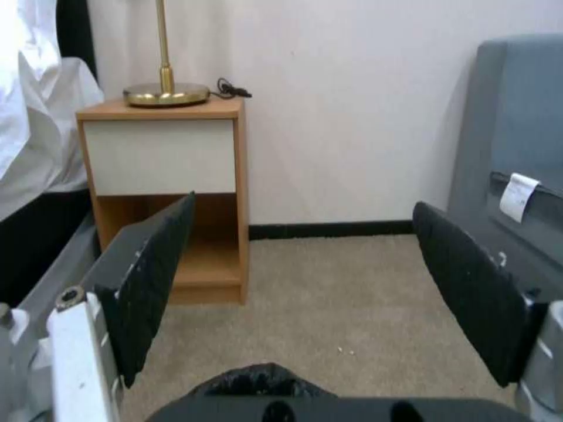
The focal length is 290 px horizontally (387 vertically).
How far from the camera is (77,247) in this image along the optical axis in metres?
0.73

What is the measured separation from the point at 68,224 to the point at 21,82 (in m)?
0.36

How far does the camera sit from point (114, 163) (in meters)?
0.72

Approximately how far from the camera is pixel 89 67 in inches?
36.73

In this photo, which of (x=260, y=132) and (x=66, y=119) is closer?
(x=66, y=119)

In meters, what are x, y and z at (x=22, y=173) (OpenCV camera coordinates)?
(-0.443, -0.047, 0.481)

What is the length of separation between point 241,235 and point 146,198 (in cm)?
41.9

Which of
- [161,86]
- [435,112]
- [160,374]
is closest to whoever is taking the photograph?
[160,374]

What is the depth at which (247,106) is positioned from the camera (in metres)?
1.03

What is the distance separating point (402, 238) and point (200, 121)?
0.88 meters

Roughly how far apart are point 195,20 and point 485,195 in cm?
107.7

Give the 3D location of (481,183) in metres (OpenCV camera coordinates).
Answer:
(0.695, -0.071, 0.991)

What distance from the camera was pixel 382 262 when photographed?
3.464 feet

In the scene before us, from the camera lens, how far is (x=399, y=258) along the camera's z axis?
1.08 m

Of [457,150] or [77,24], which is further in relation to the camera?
[457,150]

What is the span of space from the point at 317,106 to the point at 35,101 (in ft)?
2.64

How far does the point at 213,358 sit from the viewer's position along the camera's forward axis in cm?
71.9

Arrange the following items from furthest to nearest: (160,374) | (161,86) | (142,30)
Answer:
1. (142,30)
2. (161,86)
3. (160,374)

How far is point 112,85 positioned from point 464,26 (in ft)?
4.05

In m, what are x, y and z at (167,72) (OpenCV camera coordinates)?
(-0.318, -0.287, 0.788)

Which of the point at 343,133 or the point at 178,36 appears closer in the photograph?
the point at 178,36

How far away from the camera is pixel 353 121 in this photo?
1.07m

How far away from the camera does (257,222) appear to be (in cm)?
115.8
